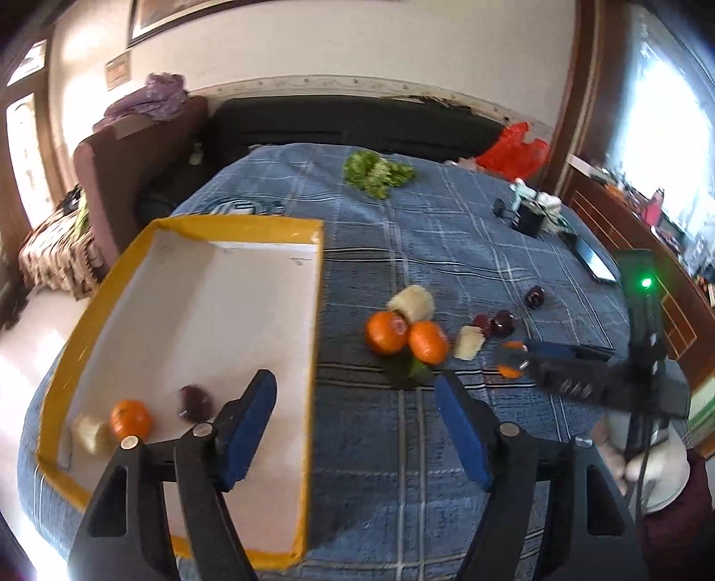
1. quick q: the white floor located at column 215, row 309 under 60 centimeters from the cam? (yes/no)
Yes
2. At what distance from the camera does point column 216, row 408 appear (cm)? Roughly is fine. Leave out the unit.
18
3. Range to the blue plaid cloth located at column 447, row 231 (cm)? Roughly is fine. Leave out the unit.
38
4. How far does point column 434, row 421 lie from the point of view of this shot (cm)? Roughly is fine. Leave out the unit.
19
